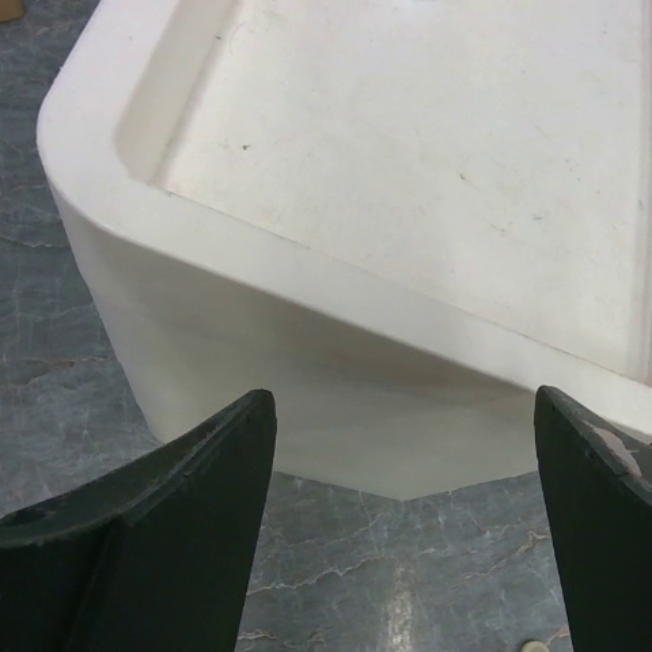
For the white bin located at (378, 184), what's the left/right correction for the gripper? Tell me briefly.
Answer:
Roughly 0.8 cm to the left.
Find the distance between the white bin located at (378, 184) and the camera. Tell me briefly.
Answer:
Roughly 18.5 cm from the viewpoint.
